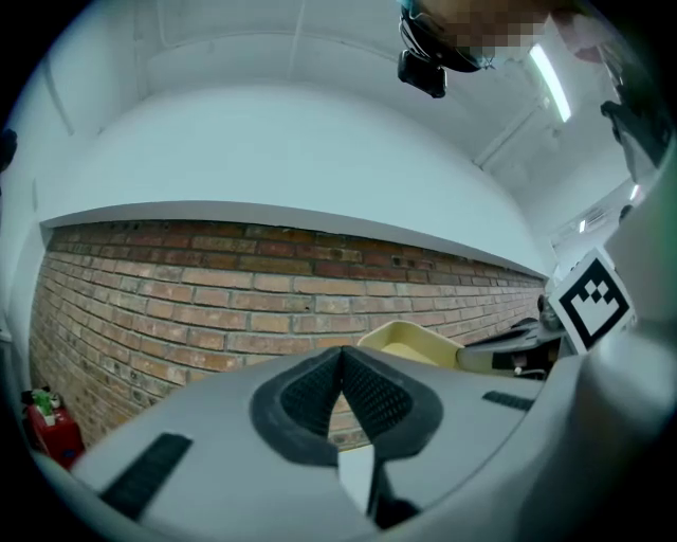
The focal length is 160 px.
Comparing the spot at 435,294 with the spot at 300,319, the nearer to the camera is the spot at 300,319.
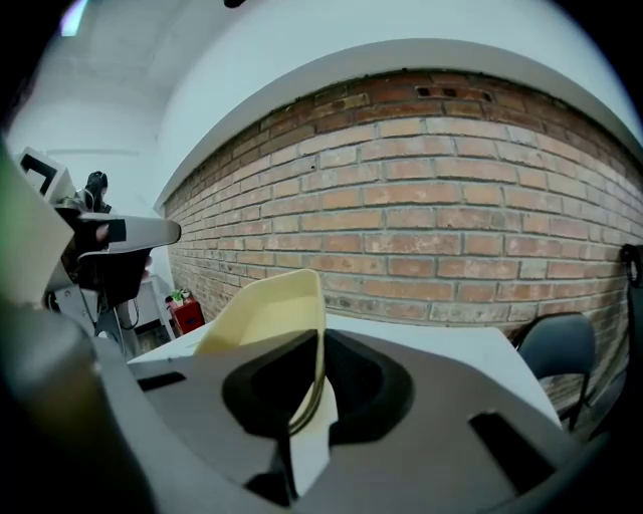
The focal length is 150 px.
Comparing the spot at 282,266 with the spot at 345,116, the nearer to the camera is the spot at 345,116.
